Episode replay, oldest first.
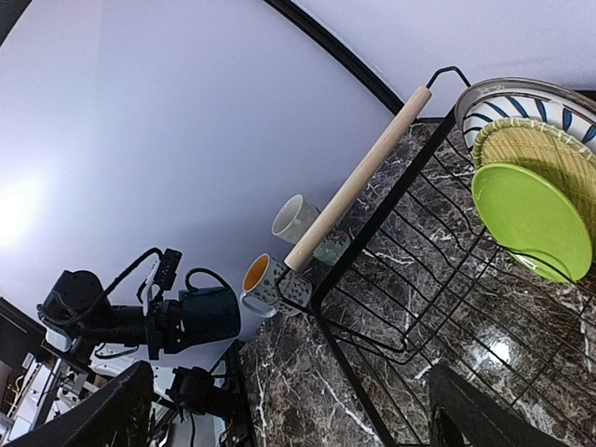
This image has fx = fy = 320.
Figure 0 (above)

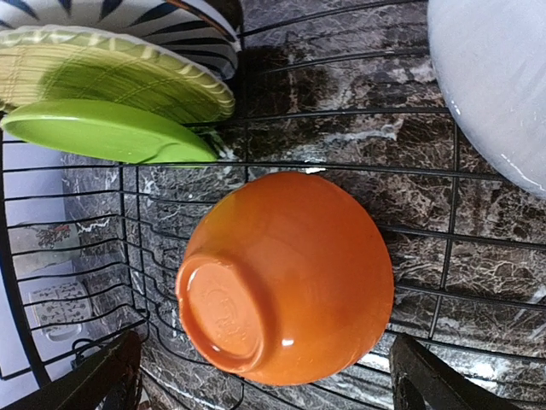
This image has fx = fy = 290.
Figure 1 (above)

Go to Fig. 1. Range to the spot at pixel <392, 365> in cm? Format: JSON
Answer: {"estimate_cm": 9.1}
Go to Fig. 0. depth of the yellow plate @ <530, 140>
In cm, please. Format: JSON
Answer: {"estimate_cm": 20.8}
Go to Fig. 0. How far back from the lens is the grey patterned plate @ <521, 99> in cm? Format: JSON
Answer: {"estimate_cm": 19.0}
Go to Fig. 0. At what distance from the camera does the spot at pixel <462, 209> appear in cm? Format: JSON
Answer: {"estimate_cm": 43.2}
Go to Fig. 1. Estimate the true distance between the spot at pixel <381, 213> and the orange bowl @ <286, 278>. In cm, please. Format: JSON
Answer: {"estimate_cm": 7.4}
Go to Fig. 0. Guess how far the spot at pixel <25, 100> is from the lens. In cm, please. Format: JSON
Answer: {"estimate_cm": 51.5}
